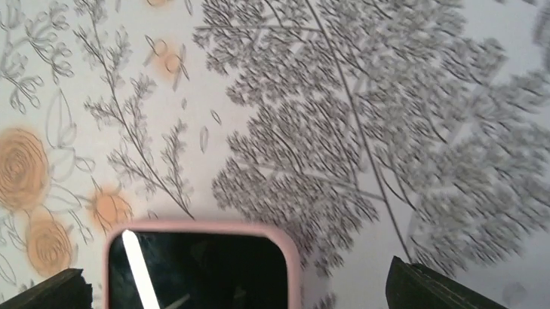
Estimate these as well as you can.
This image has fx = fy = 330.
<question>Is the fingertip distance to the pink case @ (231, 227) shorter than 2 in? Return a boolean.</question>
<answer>True</answer>
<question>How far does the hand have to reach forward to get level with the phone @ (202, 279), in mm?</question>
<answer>15 mm.</answer>
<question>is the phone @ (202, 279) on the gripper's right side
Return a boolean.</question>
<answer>False</answer>
